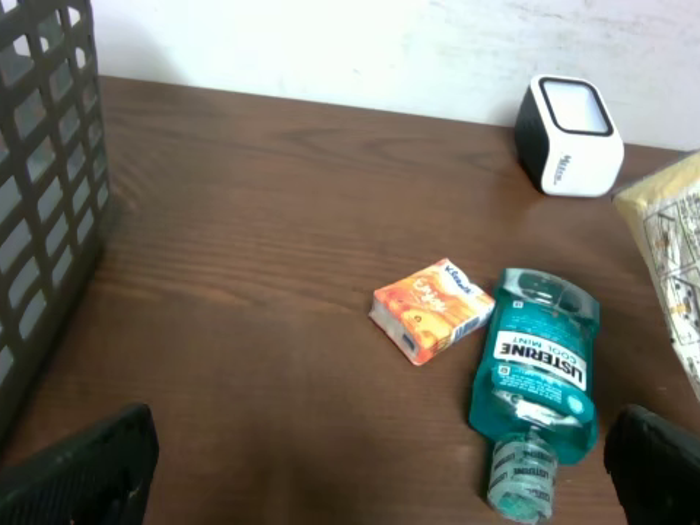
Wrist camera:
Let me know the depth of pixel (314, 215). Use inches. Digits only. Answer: 16
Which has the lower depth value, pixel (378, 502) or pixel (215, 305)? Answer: pixel (378, 502)
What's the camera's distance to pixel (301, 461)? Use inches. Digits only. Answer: 10
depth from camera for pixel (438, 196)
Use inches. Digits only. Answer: 18
